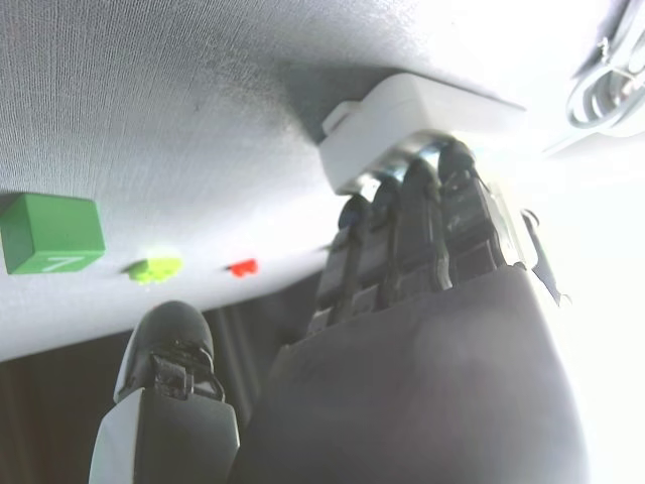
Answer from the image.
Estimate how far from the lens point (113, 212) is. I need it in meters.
0.189

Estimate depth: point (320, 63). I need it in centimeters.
14.0

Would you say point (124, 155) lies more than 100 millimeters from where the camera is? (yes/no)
Yes

